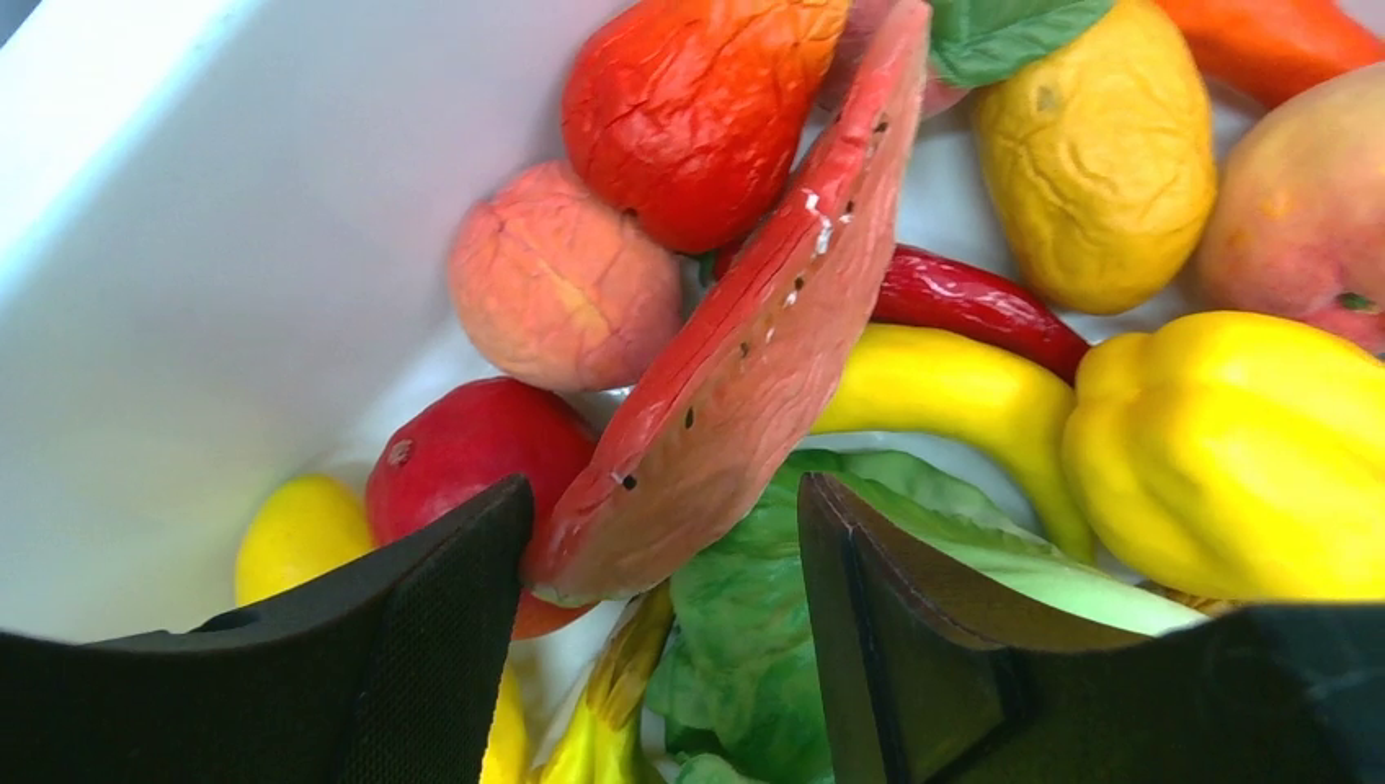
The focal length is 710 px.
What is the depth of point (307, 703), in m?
0.061
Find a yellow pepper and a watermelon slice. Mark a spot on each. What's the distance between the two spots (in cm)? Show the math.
Yellow pepper: pixel (1224, 440), depth ~ 16.0 cm
Watermelon slice: pixel (729, 399), depth ~ 14.7 cm
Offset across the image ~ 11.4 cm
Depth offset = 16.0 - 14.7 = 1.3 cm
Distance = sqrt(offset across the image**2 + depth offset**2) = sqrt(11.4**2 + 1.3**2) = 11.5 cm
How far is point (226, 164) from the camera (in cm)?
11.8
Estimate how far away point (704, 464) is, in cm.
14.7
